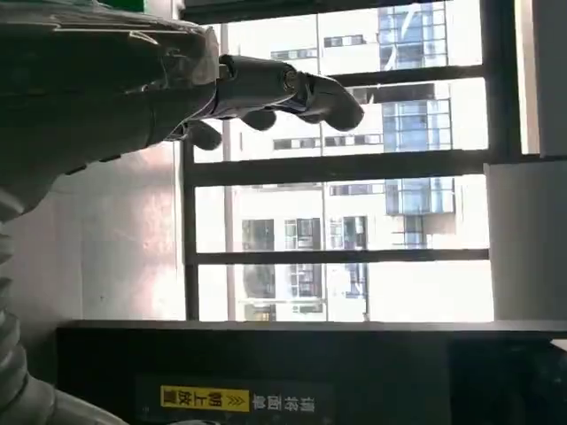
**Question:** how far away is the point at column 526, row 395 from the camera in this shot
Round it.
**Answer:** 13 inches

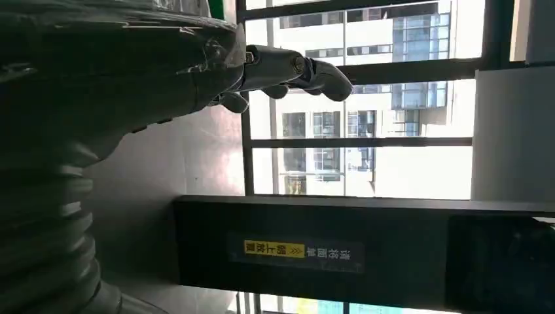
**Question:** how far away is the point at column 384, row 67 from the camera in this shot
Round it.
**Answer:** 68 inches

